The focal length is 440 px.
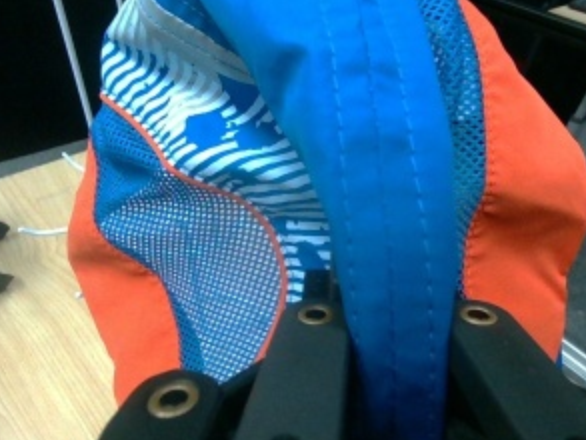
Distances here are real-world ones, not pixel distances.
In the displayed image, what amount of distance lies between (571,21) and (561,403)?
1.24 metres

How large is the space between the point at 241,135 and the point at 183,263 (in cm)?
4.2

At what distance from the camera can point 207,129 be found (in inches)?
4.74

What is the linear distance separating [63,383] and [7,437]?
60mm

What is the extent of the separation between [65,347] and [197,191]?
445 millimetres

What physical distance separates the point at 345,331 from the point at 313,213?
0.149 feet

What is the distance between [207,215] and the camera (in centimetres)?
12.5

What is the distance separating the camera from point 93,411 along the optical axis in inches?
17.12

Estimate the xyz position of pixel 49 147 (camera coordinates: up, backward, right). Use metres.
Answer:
(0.229, -1.426, -0.762)

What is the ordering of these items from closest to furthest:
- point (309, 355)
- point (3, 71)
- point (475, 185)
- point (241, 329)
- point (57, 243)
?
point (309, 355) < point (475, 185) < point (241, 329) < point (57, 243) < point (3, 71)

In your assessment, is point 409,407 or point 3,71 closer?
point 409,407

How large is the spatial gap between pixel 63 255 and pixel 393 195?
23.71 inches

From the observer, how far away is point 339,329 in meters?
0.07

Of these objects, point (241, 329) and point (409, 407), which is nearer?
point (409, 407)

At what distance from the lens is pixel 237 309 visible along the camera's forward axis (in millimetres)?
123

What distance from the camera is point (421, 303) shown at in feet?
0.23

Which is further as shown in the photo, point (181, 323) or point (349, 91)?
point (181, 323)

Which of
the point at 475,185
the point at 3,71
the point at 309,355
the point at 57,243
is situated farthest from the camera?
the point at 3,71

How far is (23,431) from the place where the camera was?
16.49 inches

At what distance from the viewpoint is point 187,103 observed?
0.13 m

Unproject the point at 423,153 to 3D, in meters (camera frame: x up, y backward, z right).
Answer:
(0.011, -0.070, 0.021)

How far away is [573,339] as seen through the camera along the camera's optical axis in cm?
122.3

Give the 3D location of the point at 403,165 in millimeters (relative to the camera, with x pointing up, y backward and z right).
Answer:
(9, -71, 18)
